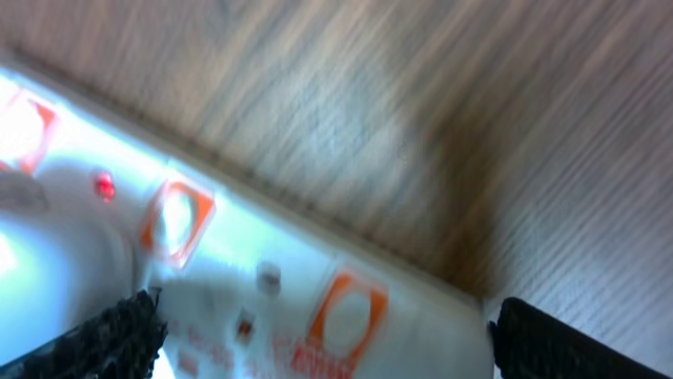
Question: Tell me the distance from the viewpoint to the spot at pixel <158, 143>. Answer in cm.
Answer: 10.4 cm.

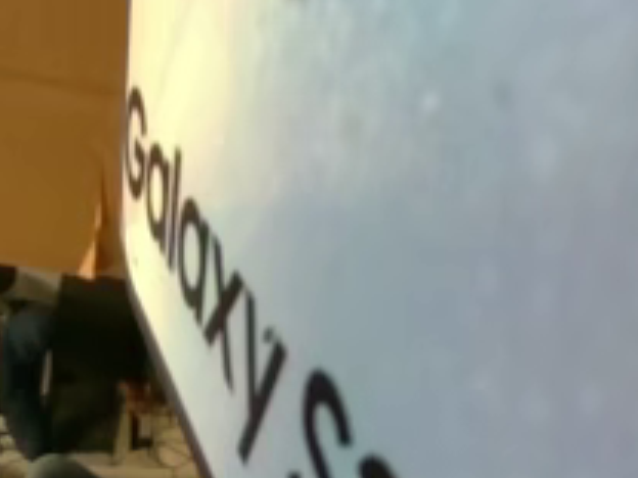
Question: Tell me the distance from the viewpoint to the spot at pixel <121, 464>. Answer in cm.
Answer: 334.4 cm.

